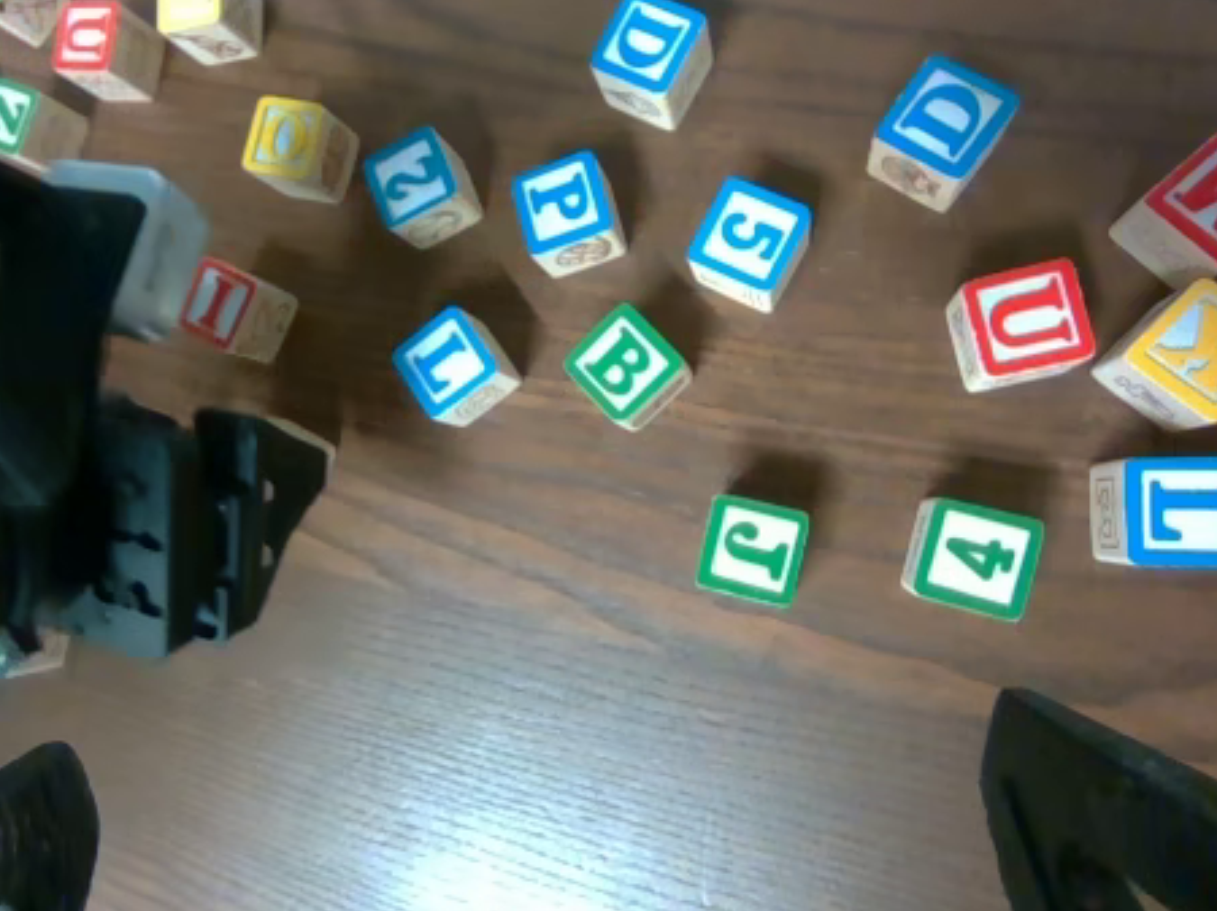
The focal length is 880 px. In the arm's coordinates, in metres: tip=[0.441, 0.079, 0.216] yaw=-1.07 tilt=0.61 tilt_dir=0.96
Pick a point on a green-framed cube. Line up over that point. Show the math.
Green-framed cube: at (761, 531)
Where the gripper would land: (698, 636)
Error right in the picture ≈ 0.023 m
Error up in the picture ≈ 0.035 m
Picture right, in the arm's axes = (cos(yaw), sin(yaw)) = (cos(-1.07), sin(-1.07)) = (0.480, -0.877)
Picture up, in the arm's axes = (-sin(yaw), cos(yaw)) = (0.877, 0.480)
Move = error right × picture right + error up × picture up = 0.023 × (0.480, -0.877) + 0.035 × (0.877, 0.480) = (0.042, -0.003) m
New position = tip + move = (0.441, 0.079) + (0.042, -0.003) = (0.483, 0.076) m
Distance to move = √(0.042² + (-0.003)²) = 0.042 m
Lined up before moving (within 0.02 m)? 0.042 ≥ 0.02, so no
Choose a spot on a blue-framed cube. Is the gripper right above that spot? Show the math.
Blue-framed cube: at (753, 239)
Where the gripper would land: (698, 636)
Error right in the picture ≈ 0.023 m
Error up in the picture ≈ 0.128 m
Picture right, in the arm's axes = (cos(yaw), sin(yaw)) = (cos(-1.07), sin(-1.07)) = (0.480, -0.877)
Picture up, in the arm's axes = (-sin(yaw), cos(yaw)) = (0.877, 0.480)
Move = error right × picture right + error up × picture up = 0.023 × (0.480, -0.877) + 0.128 × (0.877, 0.480) = (0.123, 0.041) m
New position = tip + move = (0.441, 0.079) + (0.123, 0.041) = (0.564, 0.120) m
Distance to move = √(0.123² + 0.041²) = 0.130 m
Lined up (within 0.02 m)? 0.130 ≥ 0.02, so no
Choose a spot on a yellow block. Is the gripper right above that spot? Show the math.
Yellow block: at (1210, 350)
Where the gripper would land: (698, 636)
Error right in the picture ≈ 0.144 m
Error up in the picture ≈ 0.084 m
Picture right, in the arm's axes = (cos(yaw), sin(yaw)) = (cos(-1.07), sin(-1.07)) = (0.480, -0.877)
Picture up, in the arm's axes = (-sin(yaw), cos(yaw)) = (0.877, 0.480)
Move = error right × picture right + error up × picture up = 0.144 × (0.480, -0.877) + 0.084 × (0.877, 0.480) = (0.143, -0.086) m
New position = tip + move = (0.441, 0.079) + (0.143, -0.086) = (0.584, -0.007) m
Distance to move = √(0.143² + (-0.086)²) = 0.167 m
Lined up (within 0.02 m)? 0.167 ≥ 0.02, so no
